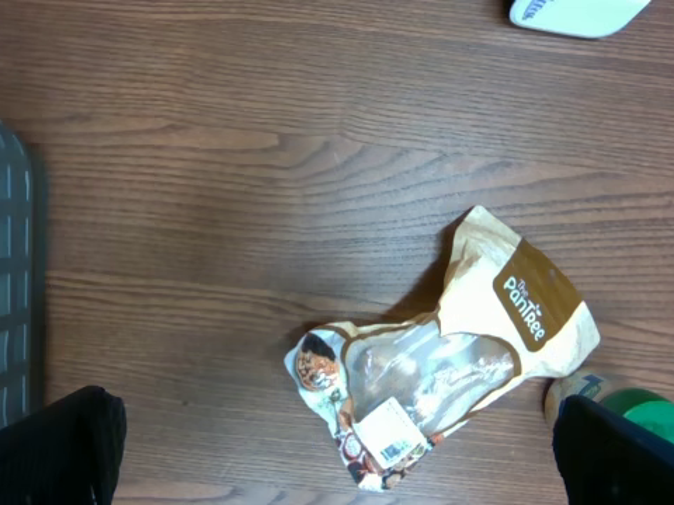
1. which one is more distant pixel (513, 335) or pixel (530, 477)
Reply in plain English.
Pixel (530, 477), by depth.
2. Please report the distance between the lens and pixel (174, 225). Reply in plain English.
Around 36cm.
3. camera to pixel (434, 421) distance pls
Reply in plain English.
I'd estimate 34cm.
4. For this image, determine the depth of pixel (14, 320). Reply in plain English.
Close to 29cm.
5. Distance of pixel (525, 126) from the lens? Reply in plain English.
About 37cm from the camera.
